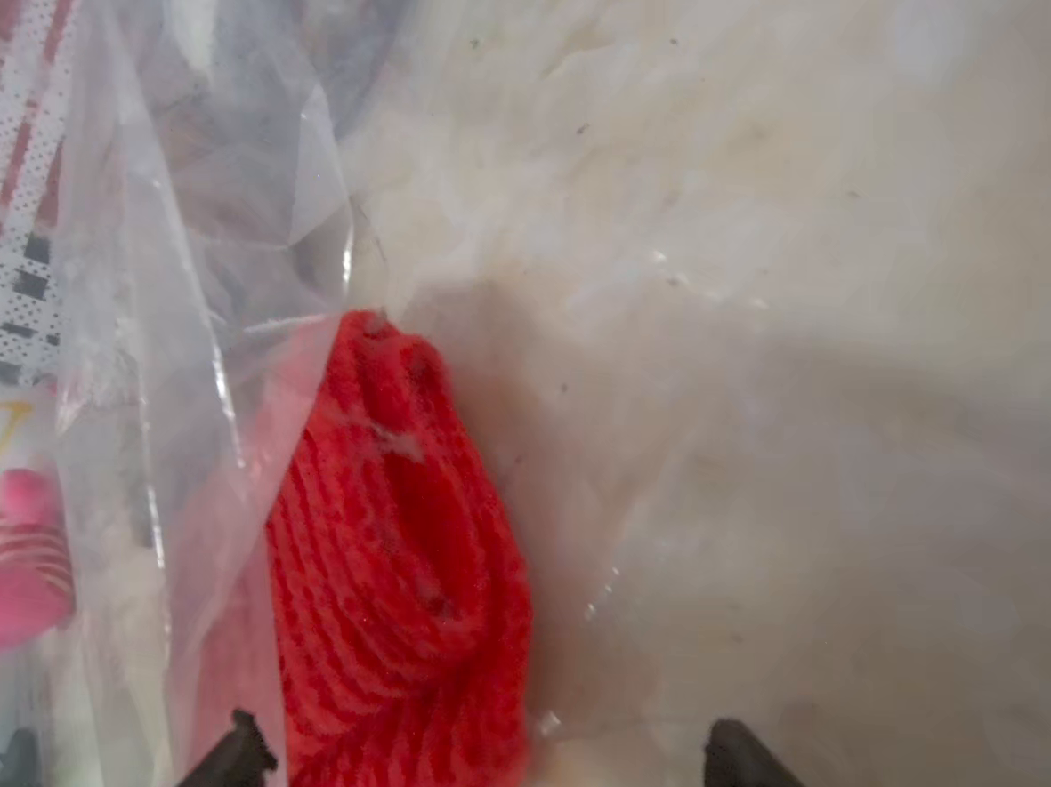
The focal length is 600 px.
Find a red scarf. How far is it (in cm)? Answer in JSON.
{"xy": [393, 578], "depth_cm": 12.7}
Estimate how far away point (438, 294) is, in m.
0.196
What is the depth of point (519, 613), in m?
0.131
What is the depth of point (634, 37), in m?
0.161
